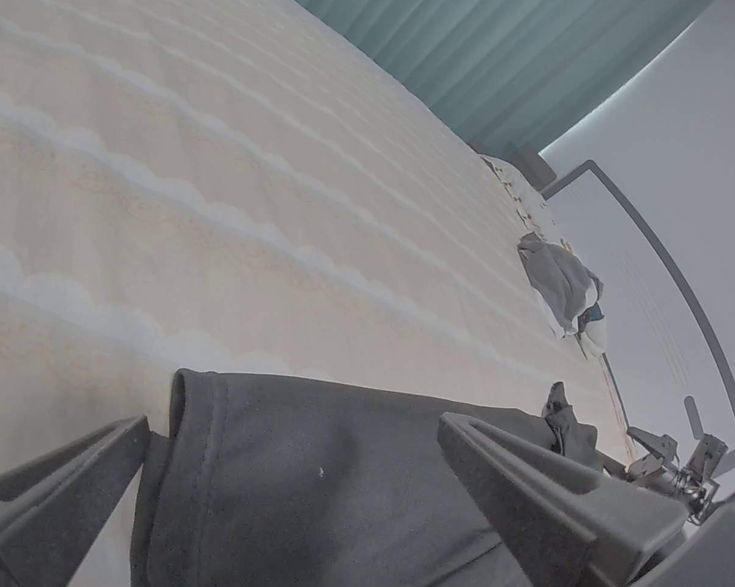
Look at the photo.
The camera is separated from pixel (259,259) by 155 mm.
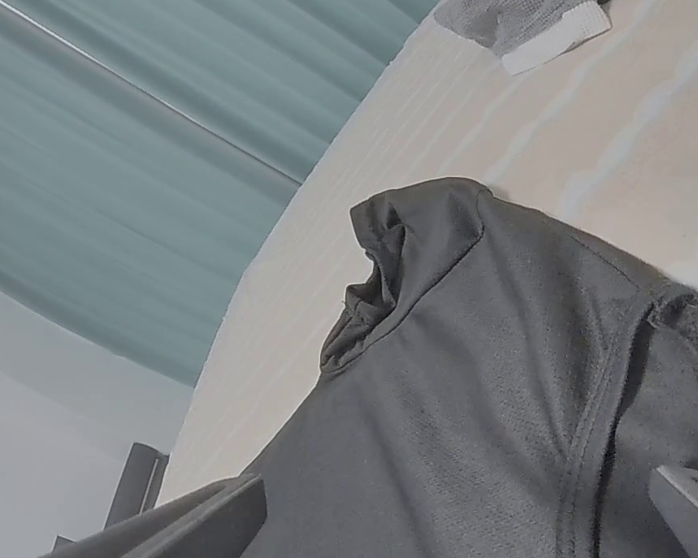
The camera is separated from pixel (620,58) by 185 mm.
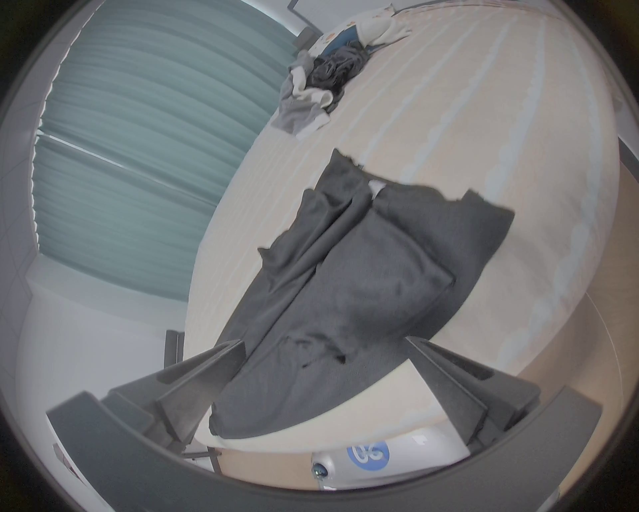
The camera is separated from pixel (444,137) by 128 mm.
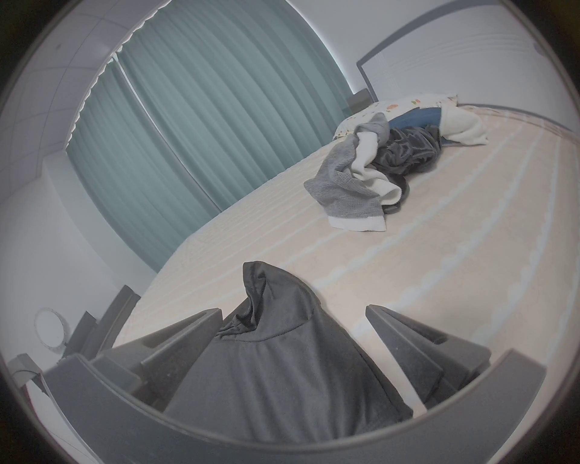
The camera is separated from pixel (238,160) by 1370 mm.
